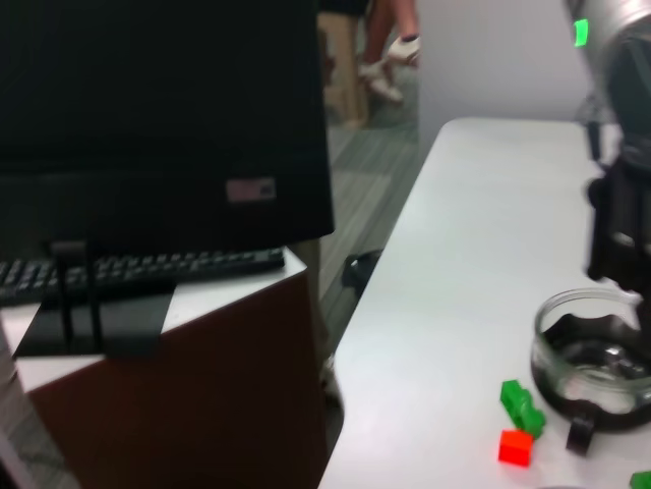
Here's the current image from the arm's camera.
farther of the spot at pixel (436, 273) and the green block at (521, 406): spot at pixel (436, 273)
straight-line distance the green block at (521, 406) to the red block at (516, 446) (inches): 1.1
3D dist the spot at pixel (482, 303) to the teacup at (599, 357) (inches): 3.5
